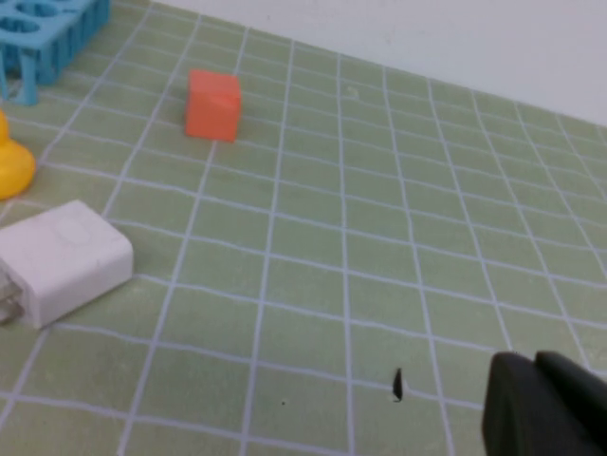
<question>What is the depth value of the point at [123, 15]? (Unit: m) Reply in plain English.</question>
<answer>Roughly 0.547 m.</answer>
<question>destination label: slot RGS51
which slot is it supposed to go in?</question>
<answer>slot RGS51</answer>
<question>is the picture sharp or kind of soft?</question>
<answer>a bit soft and blurry</answer>
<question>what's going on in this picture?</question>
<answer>a few objects, including a reddish block, a white block-like item, something yellow and part of a blue rack-like thing, sit on a greenish surface marked with a pale grid, with a dark gripper part in the bottom right corner.</answer>
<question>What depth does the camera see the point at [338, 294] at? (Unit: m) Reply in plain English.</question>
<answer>Its depth is about 0.332 m.</answer>
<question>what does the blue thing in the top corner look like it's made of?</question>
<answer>plastic, by the look of it</answer>
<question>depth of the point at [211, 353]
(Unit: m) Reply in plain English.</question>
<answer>About 0.278 m from the camera.</answer>
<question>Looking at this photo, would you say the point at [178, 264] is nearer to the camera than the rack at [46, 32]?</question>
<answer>Yes</answer>
